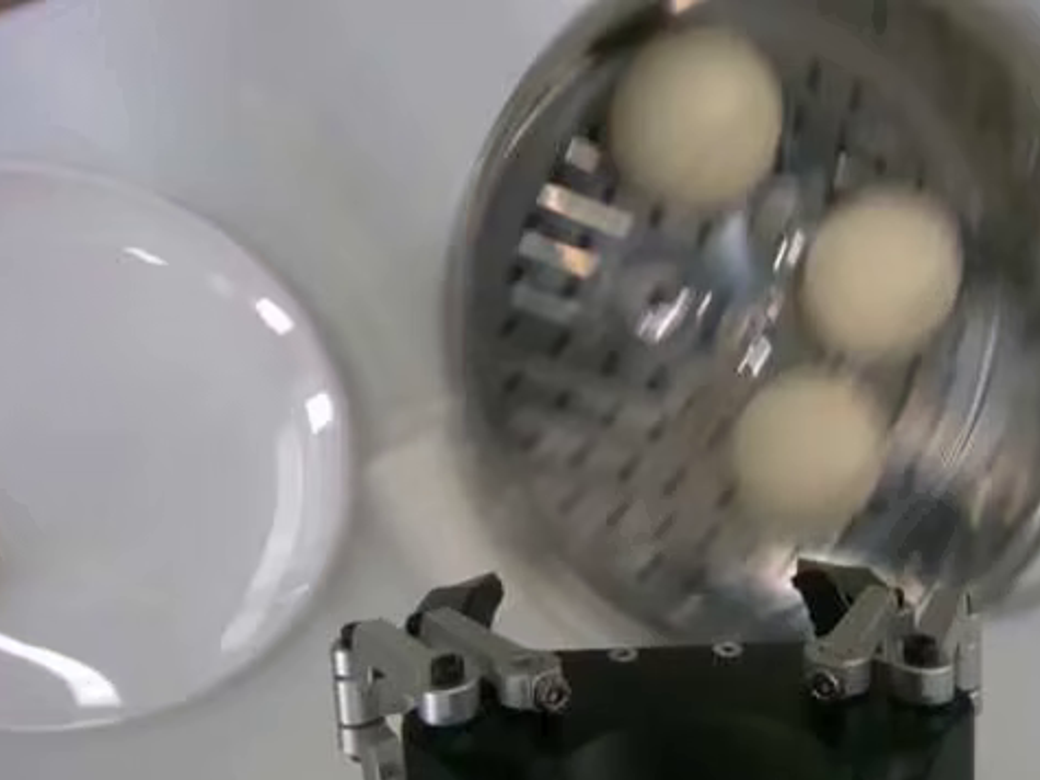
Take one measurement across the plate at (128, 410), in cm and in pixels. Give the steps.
Real size ≈ 32.1 cm
Edges: (128, 187), (128, 719)
Size in pixels = 719 − 187 = 532 px
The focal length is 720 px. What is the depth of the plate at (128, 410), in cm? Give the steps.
Depth = focal length × real size ÷ size in pixels = 720 × 32.1 ÷ 532 = 43.4 cm
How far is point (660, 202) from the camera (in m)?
0.34
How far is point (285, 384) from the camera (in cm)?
43.6
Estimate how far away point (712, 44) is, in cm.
29.8
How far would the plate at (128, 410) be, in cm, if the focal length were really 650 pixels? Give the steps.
Depth = focal length × real size ÷ size in pixels = 650 × 32.1 ÷ 532 = 39.2 cm
